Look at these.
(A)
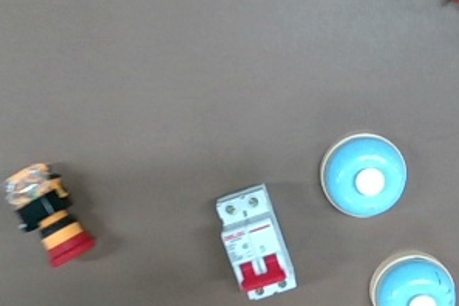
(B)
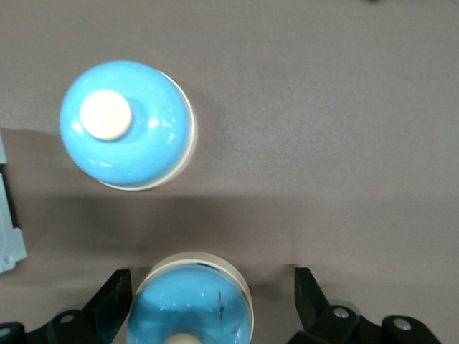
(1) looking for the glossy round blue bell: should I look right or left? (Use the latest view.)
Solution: Left.
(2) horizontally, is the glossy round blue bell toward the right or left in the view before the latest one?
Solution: Right.
